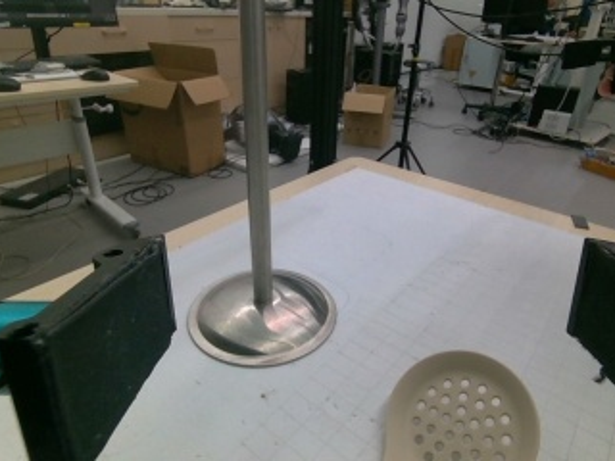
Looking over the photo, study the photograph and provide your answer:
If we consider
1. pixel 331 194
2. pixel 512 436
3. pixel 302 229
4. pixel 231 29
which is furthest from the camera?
pixel 231 29

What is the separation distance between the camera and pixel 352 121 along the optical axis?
2836 mm

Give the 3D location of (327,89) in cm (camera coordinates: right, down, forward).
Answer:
(8.2, -56.3, 166.0)

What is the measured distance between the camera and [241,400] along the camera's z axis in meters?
0.337

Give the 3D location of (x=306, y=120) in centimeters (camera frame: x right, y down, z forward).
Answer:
(-0.4, -85.0, 321.6)

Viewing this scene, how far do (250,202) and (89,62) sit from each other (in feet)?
5.543

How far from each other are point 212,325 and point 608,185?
282.6cm

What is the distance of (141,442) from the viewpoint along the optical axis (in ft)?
1.000

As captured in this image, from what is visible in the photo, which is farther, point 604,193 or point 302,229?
point 604,193

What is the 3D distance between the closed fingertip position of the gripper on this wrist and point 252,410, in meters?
0.260

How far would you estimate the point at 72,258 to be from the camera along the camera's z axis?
5.447 ft

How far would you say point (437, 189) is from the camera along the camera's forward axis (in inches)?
29.23

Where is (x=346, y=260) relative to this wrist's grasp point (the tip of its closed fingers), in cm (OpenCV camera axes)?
(3.4, 3.0, 40.4)

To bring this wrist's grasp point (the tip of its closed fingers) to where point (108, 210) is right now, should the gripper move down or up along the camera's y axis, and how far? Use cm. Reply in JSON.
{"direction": "up", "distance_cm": 9.6}

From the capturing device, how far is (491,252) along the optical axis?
1.759ft

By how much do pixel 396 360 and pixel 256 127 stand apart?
0.236 m

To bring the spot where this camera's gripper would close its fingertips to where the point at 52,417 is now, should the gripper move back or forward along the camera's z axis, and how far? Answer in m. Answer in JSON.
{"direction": "back", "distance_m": 0.059}

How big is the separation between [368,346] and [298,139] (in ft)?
7.496

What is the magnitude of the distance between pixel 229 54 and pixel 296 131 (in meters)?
0.808

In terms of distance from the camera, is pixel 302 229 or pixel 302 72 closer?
pixel 302 229

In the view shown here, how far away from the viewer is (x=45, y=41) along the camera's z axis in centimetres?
165.1

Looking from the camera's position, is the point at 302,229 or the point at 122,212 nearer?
the point at 302,229

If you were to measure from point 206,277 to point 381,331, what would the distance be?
0.680 ft

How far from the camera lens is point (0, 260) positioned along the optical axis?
5.395 feet

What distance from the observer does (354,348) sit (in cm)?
38.7

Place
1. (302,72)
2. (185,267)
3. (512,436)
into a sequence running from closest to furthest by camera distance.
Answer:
(512,436)
(185,267)
(302,72)

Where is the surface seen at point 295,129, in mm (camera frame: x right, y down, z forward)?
(-77, -643, 2668)
